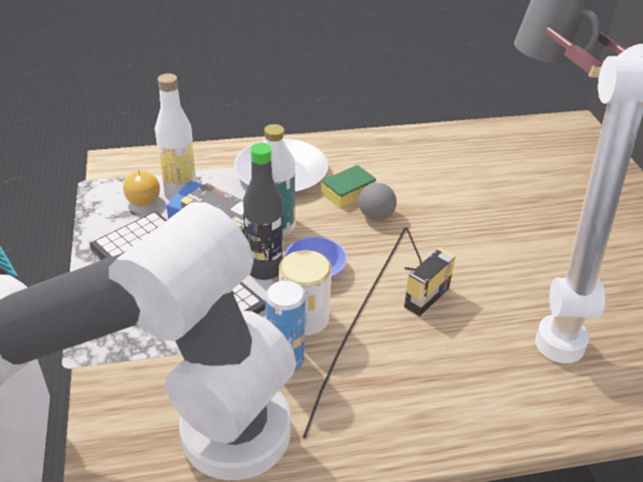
**Question:** What's the camera depth reading for the mug at (558, 19)?
**Answer:** 108cm

**Question:** Does the surface at (197, 147) sit beyond the 200cm mark from the camera? (yes/no)
**Answer:** no

**Question:** For this image, determine the depth of the surface at (558, 262).
**Answer:** 123cm

**Question:** The surface at (424, 236) — depth?
**Answer:** 127cm

**Question:** How far apart, point to point, are the bottle at (174, 140) and the mug at (558, 19)?
**Answer:** 63cm

**Question:** delta depth the bottle at (174, 140) vs the surface at (263, 396)?
**Answer:** 38cm

**Question:** closest to cam between the sponge at (347, 185) and the surface at (214, 286)?
**Answer:** the surface at (214, 286)

**Question:** The surface at (564, 448) is how far from the camera?
**Answer:** 96cm

